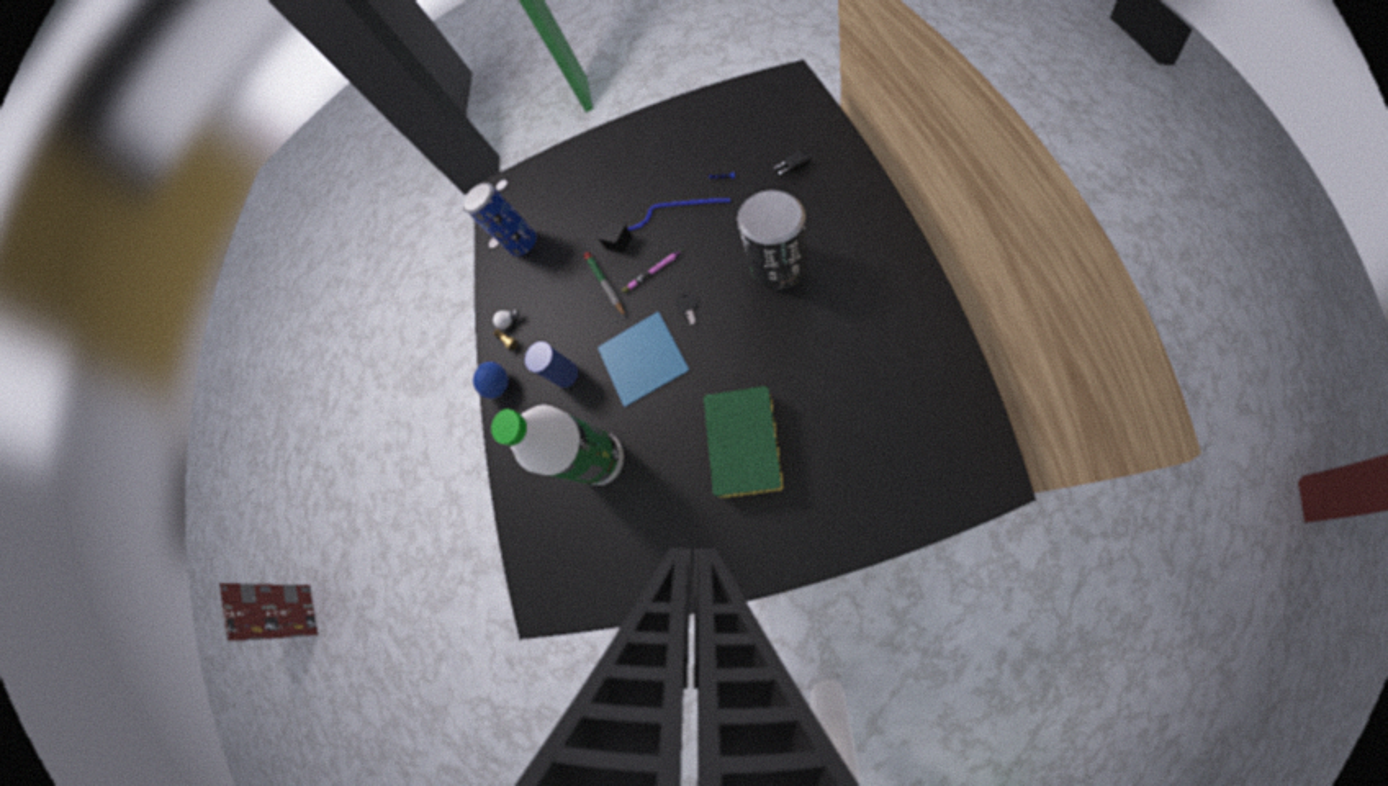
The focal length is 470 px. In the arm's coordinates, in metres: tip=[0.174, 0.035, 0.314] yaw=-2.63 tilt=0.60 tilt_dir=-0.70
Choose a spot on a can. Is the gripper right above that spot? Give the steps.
Can: pixel (775, 238)
Going straight down, the gripper lands at: (777, 530)
Gap right in the image ≈ 0.012 m
Gap up in the image ≈ 0.294 m
Image right, in the arm's axes = (cos(yaw), sin(yaw)) = (cos(-2.63), sin(-2.63)) = (-0.872, -0.490)
Image up, in the arm's axes = (-sin(yaw), cos(yaw)) = (0.490, -0.872)
Move = gap right * image right + gap up * image up = 0.012 * (-0.872, -0.490) + 0.294 * (0.490, -0.872) = (0.134, -0.262) m
Target = tip + move = (0.174, 0.035) + (0.134, -0.262) = (0.308, -0.227) m
Distance to move = sqrt(0.134^2 + (-0.262)^2) = 0.294 m
Lined up (within 0.02 m)? 0.294 >= 0.02, so no
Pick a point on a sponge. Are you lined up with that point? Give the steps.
Sponge: pixel (742, 442)
Going straight down, the gripper lands at: (777, 530)
Gap right in the image ≈ -0.035 m
Gap up in the image ≈ 0.093 m
Image right, in the arm's axes = (cos(yaw), sin(yaw)) = (cos(-2.63), sin(-2.63)) = (-0.872, -0.490)
Image up, in the arm's axes = (-sin(yaw), cos(yaw)) = (0.490, -0.872)
Move = gap right * image right + gap up * image up = -0.035 * (-0.872, -0.490) + 0.093 * (0.490, -0.872) = (0.076, -0.064) m
Target = tip + move = (0.174, 0.035) + (0.076, -0.064) = (0.250, -0.029) m
Distance to move = sqrt(0.076^2 + (-0.064)^2) = 0.099 m
Lined up (within 0.02 m)? 0.099 >= 0.02, so no
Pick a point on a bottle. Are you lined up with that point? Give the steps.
Bottle: pixel (558, 444)
Going straight down, the gripper lands at: (777, 530)
Gap right in the image ≈ -0.190 m
Gap up in the image ≈ 0.076 m
Image right, in the arm's axes = (cos(yaw), sin(yaw)) = (cos(-2.63), sin(-2.63)) = (-0.872, -0.490)
Image up, in the arm's axes = (-sin(yaw), cos(yaw)) = (0.490, -0.872)
Move = gap right * image right + gap up * image up = -0.190 * (-0.872, -0.490) + 0.076 * (0.490, -0.872) = (0.203, 0.027) m
Target = tip + move = (0.174, 0.035) + (0.203, 0.027) = (0.377, 0.062) m
Distance to move = sqrt(0.203^2 + 0.027^2) = 0.205 m
Lined up (within 0.02 m)? 0.205 >= 0.02, so no
